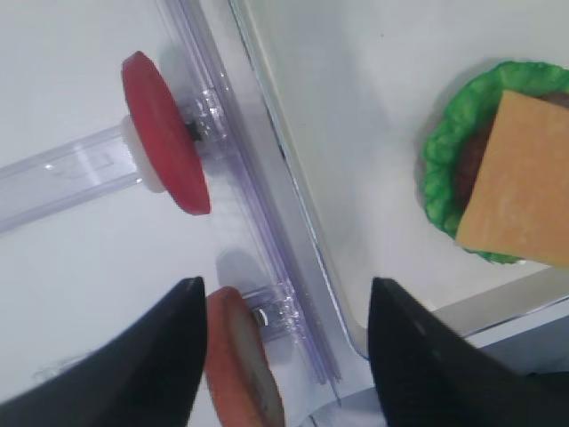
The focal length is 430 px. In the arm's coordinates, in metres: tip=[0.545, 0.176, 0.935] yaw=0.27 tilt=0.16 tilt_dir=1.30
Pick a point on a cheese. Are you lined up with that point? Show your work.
Cheese: at (516, 215)
Spot straight below the gripper: (264, 183)
Error right in the image ~ 0.133 m
Error up in the image ~ -0.011 m
Image right, in the arm's axes = (cos(yaw), sin(yaw)) = (cos(0.27), sin(0.27)) = (0.964, 0.267)
Image up, in the arm's axes = (-sin(yaw), cos(yaw)) = (-0.267, 0.964)
Move = error right * image right + error up * image up = 0.133 * (0.964, 0.267) + (-0.011) * (-0.267, 0.964) = (0.131, 0.025) m
Goal = tip + move = (0.545, 0.176) + (0.131, 0.025) = (0.676, 0.201) m
Distance to move = sqrt(0.131**2 + 0.025**2) = 0.133 m
Lined up (within 0.02 m)? 0.133 >= 0.02, so no
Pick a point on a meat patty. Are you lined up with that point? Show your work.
Meat patty: at (473, 150)
Spot straight below the gripper: (264, 183)
Error right in the image ~ 0.115 m
Error up in the image ~ 0.022 m
Image right, in the arm's axes = (cos(yaw), sin(yaw)) = (cos(0.27), sin(0.27)) = (0.964, 0.267)
Image up, in the arm's axes = (-sin(yaw), cos(yaw)) = (-0.267, 0.964)
Move = error right * image right + error up * image up = 0.115 * (0.964, 0.267) + 0.022 * (-0.267, 0.964) = (0.105, 0.052) m
Goal = tip + move = (0.545, 0.176) + (0.105, 0.052) = (0.650, 0.228) m
Distance to move = sqrt(0.105**2 + 0.052**2) = 0.117 m
Lined up (within 0.02 m)? 0.117 >= 0.02, so no
